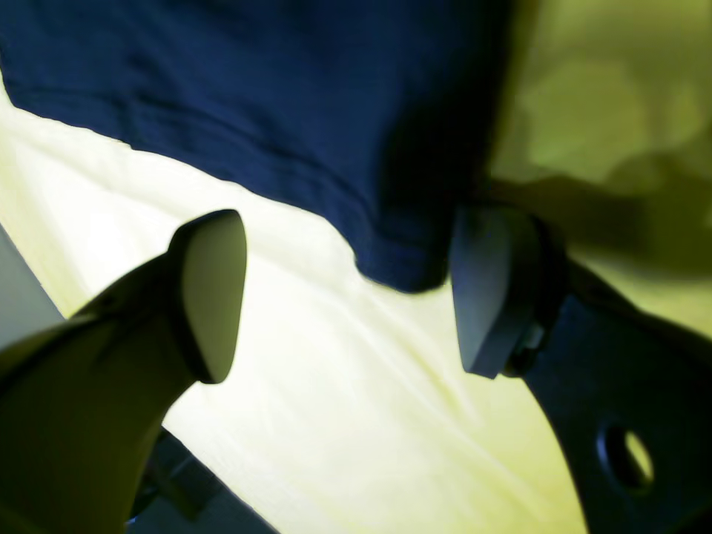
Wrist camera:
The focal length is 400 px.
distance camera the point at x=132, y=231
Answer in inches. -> Close to 12.4 in.
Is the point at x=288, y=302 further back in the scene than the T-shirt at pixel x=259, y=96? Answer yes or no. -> Yes.
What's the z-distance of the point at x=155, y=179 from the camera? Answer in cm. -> About 24.3 cm.
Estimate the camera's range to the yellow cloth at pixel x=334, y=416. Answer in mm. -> About 273 mm from the camera.
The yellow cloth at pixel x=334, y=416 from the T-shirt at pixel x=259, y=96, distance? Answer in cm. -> About 20.6 cm.
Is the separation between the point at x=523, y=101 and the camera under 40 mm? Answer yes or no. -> No.
